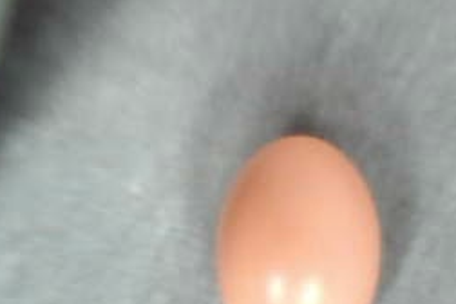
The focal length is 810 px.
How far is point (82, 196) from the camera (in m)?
0.243
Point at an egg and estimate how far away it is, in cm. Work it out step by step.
Pixel: (299, 232)
Edges: (218, 252), (379, 252)
Apparent span = 379 - 218 = 161 px
Real span ~ 4.1 cm
Distance from the camera = focal length * real span / apparent span = 810 * 4.1 / 161 = 20.6 cm
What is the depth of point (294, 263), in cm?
19.9
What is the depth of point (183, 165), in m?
0.242
